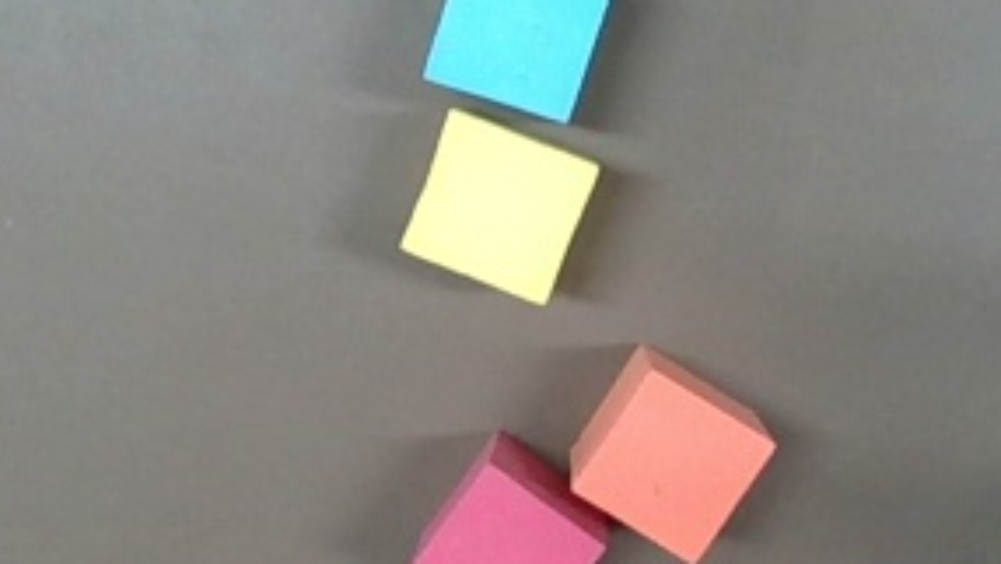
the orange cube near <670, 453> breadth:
6.6 cm
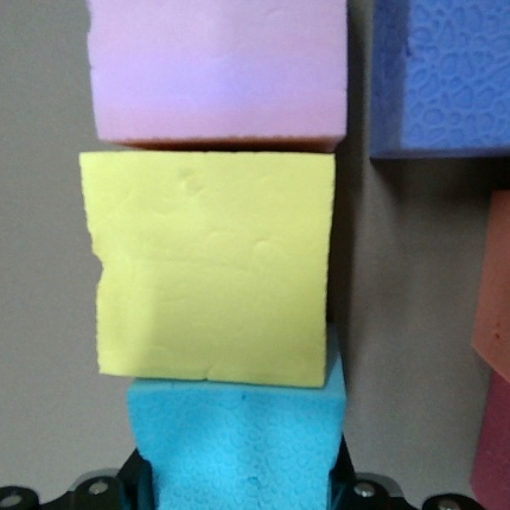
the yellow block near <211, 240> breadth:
5.6 cm
